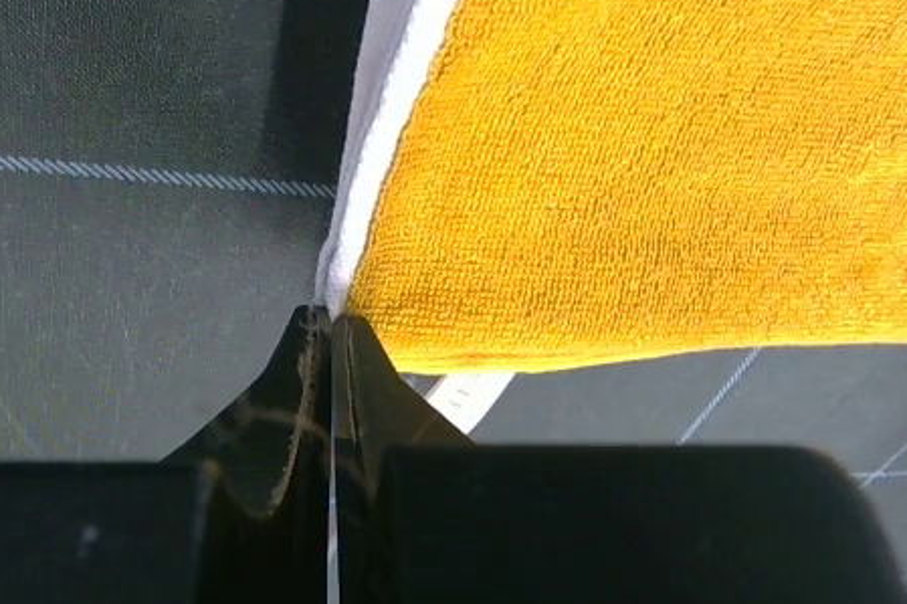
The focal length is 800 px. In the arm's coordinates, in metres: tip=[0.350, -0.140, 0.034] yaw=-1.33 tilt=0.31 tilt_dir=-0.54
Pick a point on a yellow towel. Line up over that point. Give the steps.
Yellow towel: at (699, 128)
Where the gripper would land: (308, 256)
Offset right in the picture ~ 0.074 m
Offset up in the picture ~ 0.029 m
Picture right, in the arm's axes = (cos(yaw), sin(yaw)) = (cos(-1.33), sin(-1.33)) = (0.238, -0.971)
Picture up, in the arm's axes = (-sin(yaw), cos(yaw)) = (0.971, 0.238)
Move = offset right * picture right + offset up * picture up = 0.074 * (0.238, -0.971) + 0.029 * (0.971, 0.238) = (0.046, -0.065) m
New position = tip + move = (0.350, -0.140) + (0.046, -0.065) = (0.396, -0.205) m
Length of the move = sqrt(0.046**2 + (-0.065)**2) = 0.080 m
Lined up already (within 0.02 m)? 0.080 >= 0.02, so no
